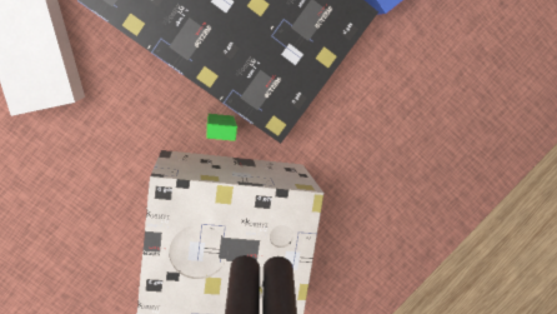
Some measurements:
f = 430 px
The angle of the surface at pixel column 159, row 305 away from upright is 90°.
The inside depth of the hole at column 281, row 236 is 4mm.
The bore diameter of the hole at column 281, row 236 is 19mm.
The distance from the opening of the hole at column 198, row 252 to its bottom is 3mm.
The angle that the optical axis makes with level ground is 72°.
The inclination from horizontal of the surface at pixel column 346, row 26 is 0°.
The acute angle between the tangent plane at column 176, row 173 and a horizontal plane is 89°.
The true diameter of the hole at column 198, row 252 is 44mm.
